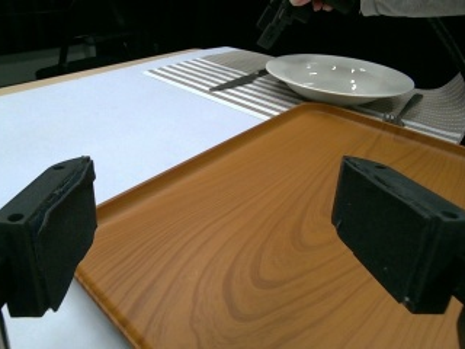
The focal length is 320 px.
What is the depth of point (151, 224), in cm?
23.8
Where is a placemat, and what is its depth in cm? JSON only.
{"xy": [439, 117], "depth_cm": 43.4}
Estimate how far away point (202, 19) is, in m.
1.328
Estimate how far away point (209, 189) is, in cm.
27.7
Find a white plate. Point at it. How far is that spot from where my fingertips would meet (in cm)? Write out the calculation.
Where the fingertips would meet: pixel (223, 180), depth: about 11.2 cm
White plate: pixel (332, 79), depth: about 52.7 cm
Ahead = object depth - fingertip depth = 52.7 - 11.2 = 41.5 cm
Right of the fingertips: about 22.0 cm
Down from the fingertips: about -16.2 cm
Distance = sqrt(ahead^2 + right^2 + down^2) = sqrt(41.5^2 + 22.0^2 + (-16.2)^2) = 49.7 cm
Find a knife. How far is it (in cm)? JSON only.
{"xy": [247, 79], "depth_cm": 54.5}
